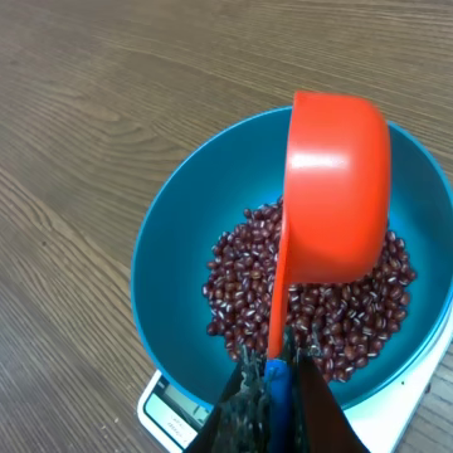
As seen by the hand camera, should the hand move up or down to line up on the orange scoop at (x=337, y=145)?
Up

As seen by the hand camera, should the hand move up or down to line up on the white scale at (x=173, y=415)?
Down

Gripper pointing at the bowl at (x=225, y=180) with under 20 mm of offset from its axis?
No

